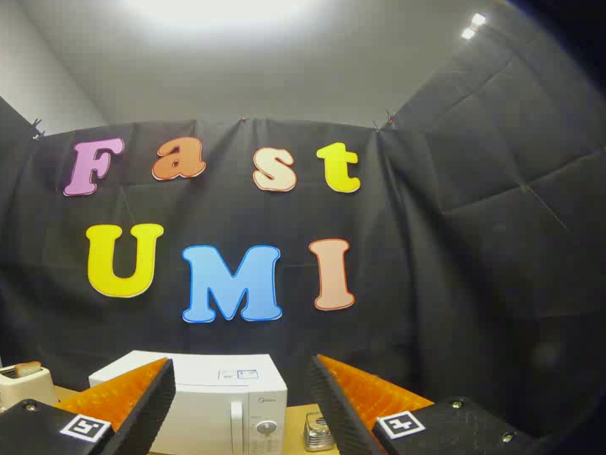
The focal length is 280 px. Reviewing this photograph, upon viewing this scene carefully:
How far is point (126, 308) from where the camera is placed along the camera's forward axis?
0.763 m

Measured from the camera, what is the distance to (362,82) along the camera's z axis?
2296mm

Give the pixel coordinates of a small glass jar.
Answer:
[318, 433]

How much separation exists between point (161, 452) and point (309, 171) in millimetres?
1193

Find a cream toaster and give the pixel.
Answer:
[17, 384]

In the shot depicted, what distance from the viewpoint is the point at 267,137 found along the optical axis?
46.47 inches

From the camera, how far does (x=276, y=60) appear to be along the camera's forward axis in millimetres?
2030

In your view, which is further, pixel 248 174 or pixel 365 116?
pixel 365 116

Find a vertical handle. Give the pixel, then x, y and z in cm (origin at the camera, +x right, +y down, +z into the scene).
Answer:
(234, 429), at (-10.3, 42.9, 36.9)

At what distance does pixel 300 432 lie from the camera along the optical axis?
519 mm

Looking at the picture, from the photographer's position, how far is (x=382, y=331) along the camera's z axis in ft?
3.071

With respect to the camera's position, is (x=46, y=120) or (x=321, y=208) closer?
(x=321, y=208)

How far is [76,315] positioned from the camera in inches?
26.62

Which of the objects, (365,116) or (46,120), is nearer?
(46,120)

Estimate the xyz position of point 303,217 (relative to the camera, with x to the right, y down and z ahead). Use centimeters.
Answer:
(0.5, -4.5, 106.5)

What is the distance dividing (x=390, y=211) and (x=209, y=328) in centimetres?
87.1

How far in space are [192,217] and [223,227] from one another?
0.128 meters

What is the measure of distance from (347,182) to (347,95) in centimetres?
183.2

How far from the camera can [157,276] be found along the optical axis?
84.0cm

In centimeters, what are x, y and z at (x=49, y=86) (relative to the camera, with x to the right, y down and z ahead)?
(-196.1, -149.3, 122.8)
